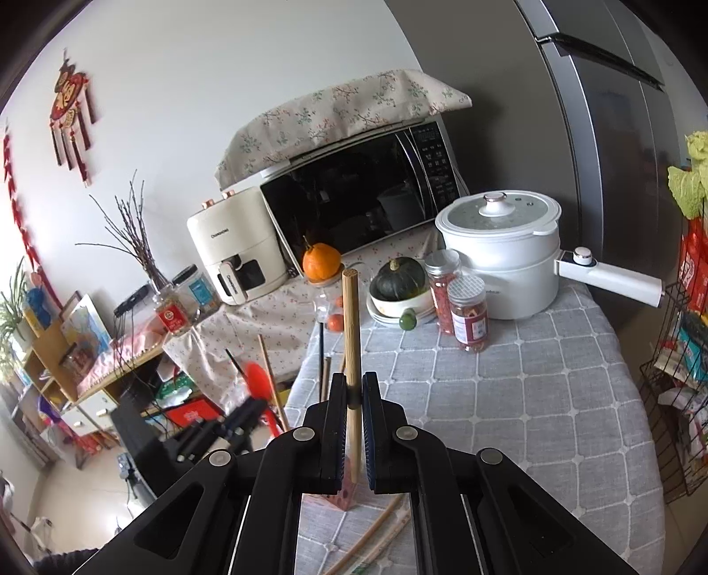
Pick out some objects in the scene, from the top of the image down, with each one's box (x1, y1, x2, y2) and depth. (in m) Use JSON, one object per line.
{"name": "black microwave oven", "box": [260, 118, 464, 274], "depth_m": 0.583}
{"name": "white air fryer", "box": [187, 187, 287, 305], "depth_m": 0.632}
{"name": "white electric pot", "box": [435, 190, 663, 319], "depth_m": 0.335}
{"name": "orange pumpkin", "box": [302, 243, 341, 282], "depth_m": 0.523}
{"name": "clear spice jar", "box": [424, 249, 460, 334], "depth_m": 0.401}
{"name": "dark green pumpkin", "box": [370, 257, 427, 302], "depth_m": 0.508}
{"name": "clear spice jar", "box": [447, 276, 488, 352], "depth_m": 0.365}
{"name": "clear spice jar", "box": [153, 284, 192, 335], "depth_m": 0.687}
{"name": "white bowl", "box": [371, 288, 434, 318], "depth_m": 0.479}

